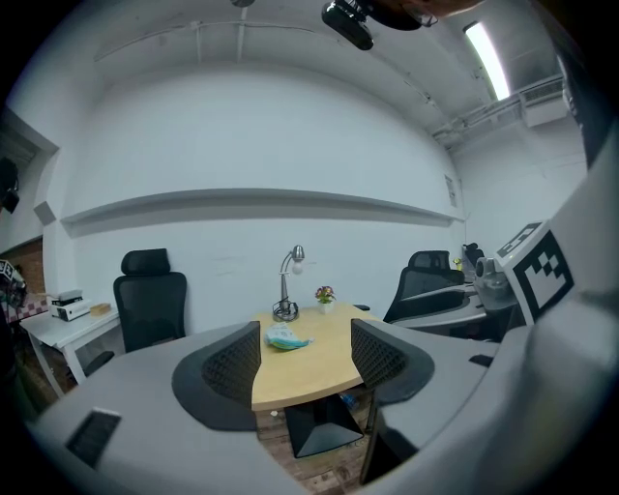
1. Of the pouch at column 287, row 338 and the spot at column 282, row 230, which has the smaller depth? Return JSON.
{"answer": "pouch at column 287, row 338"}
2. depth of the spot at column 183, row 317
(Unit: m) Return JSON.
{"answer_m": 0.69}
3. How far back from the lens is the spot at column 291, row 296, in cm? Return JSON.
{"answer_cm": 105}
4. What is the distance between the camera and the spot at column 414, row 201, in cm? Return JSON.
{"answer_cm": 140}
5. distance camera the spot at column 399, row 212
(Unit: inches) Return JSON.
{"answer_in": 59}
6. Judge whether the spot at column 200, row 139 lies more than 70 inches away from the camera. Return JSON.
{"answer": false}
